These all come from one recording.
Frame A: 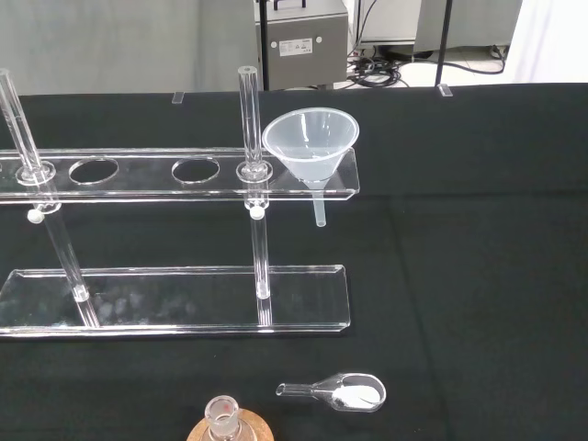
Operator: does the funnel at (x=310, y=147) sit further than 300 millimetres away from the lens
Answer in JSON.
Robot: {"answer": true}
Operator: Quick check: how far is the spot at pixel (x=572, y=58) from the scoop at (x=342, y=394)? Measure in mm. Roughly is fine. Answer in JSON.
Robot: {"answer_mm": 1349}
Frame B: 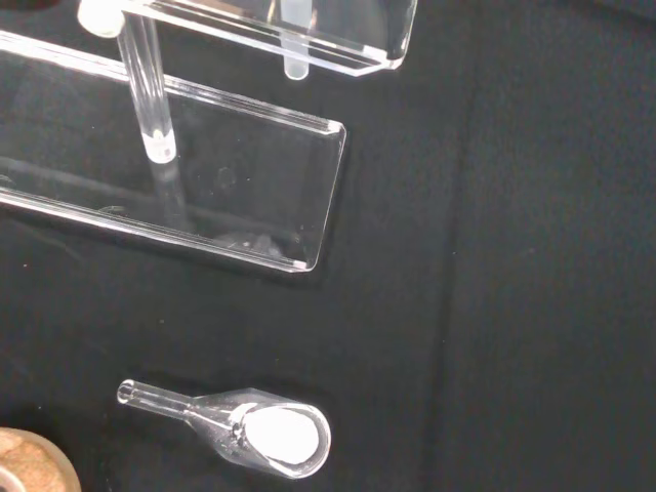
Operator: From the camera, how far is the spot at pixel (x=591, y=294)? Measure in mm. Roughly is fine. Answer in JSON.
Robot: {"answer_mm": 377}
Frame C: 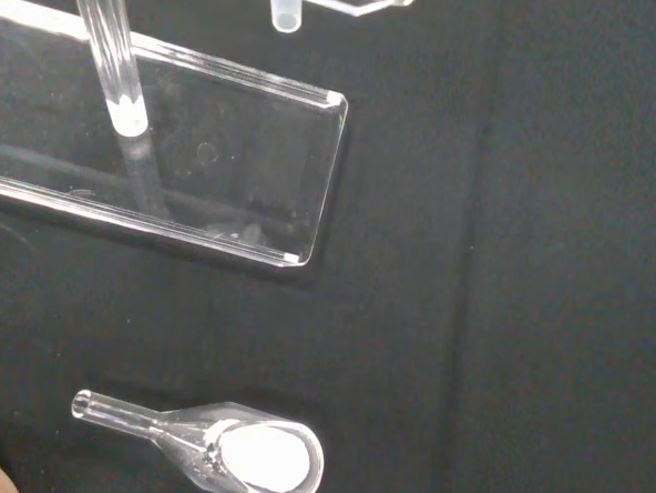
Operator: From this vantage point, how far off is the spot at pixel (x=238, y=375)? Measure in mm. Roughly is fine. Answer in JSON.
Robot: {"answer_mm": 304}
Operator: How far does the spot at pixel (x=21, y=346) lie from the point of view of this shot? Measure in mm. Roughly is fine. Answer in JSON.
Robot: {"answer_mm": 293}
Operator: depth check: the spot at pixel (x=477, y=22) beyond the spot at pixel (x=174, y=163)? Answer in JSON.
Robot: {"answer": true}
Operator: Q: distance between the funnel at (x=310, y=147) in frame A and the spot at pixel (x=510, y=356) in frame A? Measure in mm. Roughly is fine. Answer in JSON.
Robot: {"answer_mm": 306}
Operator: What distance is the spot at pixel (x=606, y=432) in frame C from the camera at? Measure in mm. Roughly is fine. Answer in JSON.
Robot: {"answer_mm": 325}
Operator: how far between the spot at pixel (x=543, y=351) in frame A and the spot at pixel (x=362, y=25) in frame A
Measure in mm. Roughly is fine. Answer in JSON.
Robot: {"answer_mm": 2101}
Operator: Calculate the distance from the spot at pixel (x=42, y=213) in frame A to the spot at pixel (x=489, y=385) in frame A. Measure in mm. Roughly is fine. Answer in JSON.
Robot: {"answer_mm": 468}
